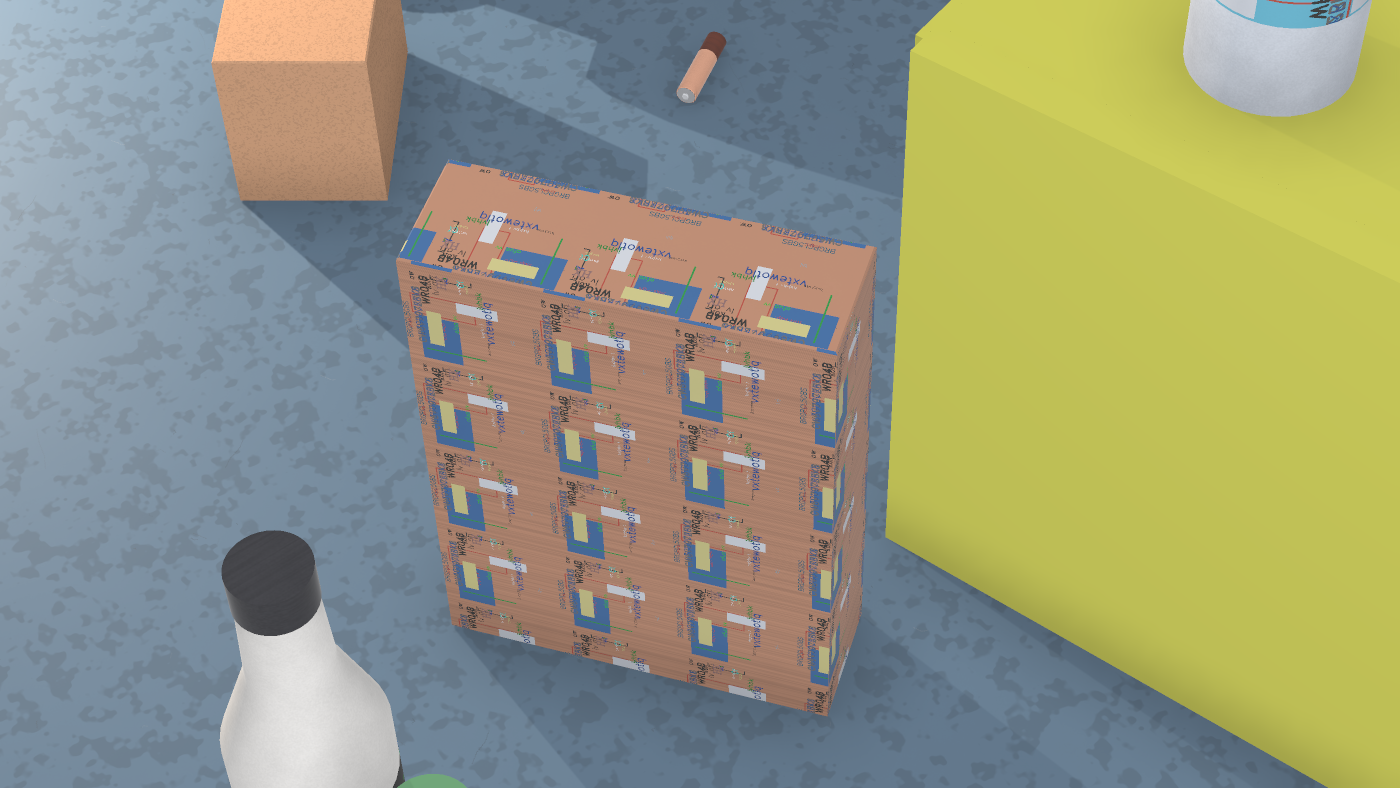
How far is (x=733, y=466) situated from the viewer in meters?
0.992

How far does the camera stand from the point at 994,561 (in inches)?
43.95

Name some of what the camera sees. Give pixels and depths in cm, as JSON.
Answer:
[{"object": "box", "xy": [311, 96], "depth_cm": 124.5}]

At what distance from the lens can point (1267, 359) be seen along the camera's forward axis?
3.055ft

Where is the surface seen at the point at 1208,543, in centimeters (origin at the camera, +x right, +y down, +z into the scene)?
(19.3, 5.7, 101.8)

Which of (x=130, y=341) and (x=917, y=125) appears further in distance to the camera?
(x=130, y=341)

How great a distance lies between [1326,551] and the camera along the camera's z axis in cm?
97.7

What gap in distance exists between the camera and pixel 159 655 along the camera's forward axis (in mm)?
1124

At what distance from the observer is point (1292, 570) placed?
99.7cm

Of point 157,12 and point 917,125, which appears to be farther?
point 157,12

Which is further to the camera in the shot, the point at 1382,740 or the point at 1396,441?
the point at 1382,740

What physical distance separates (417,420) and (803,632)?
0.238 meters

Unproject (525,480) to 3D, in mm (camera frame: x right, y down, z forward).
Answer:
(-67, 33, 1038)

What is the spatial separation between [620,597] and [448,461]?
9.2 cm

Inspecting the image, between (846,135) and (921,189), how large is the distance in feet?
1.093

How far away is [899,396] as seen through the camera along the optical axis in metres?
1.084

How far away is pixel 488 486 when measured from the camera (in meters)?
1.048

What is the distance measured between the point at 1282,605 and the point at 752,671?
215mm
